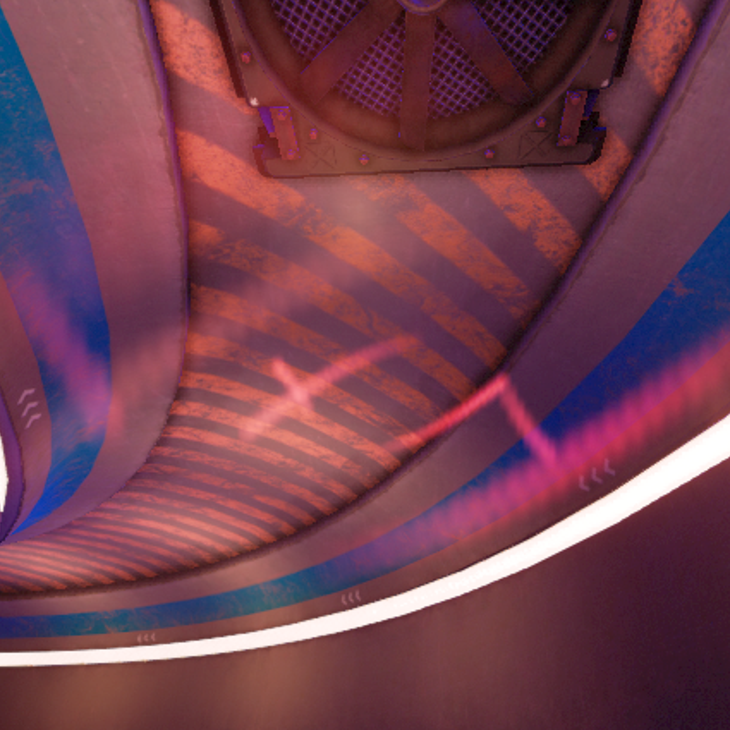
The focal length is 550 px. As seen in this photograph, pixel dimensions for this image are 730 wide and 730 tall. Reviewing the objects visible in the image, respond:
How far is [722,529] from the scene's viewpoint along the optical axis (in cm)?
1021

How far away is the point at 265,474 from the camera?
21583 mm

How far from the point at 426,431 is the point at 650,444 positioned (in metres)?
7.16

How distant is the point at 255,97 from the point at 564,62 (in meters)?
4.67

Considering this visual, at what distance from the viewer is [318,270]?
12.9m

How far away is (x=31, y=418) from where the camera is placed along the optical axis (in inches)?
495

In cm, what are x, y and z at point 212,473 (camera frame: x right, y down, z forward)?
(-592, 430, 2154)

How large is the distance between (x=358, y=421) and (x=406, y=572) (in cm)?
756

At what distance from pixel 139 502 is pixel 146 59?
19706 mm

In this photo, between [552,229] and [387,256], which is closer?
[552,229]

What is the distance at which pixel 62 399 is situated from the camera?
13261mm

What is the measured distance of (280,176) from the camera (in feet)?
32.0

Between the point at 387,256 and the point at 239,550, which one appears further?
the point at 239,550

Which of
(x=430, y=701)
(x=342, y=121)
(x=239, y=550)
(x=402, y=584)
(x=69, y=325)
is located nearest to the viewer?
(x=342, y=121)

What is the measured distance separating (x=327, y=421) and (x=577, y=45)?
501 inches

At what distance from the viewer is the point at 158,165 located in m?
9.79

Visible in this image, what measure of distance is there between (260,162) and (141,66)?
7.08 ft

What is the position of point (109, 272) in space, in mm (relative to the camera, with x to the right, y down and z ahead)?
(-4948, -1752, 11144)

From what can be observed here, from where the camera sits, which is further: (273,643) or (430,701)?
(273,643)

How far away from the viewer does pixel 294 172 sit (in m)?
9.67

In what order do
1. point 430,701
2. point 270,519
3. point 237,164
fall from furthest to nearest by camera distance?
point 270,519
point 430,701
point 237,164

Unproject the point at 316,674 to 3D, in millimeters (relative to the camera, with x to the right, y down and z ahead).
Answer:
(-2171, 14236, 24372)

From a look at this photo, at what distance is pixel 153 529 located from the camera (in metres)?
26.9
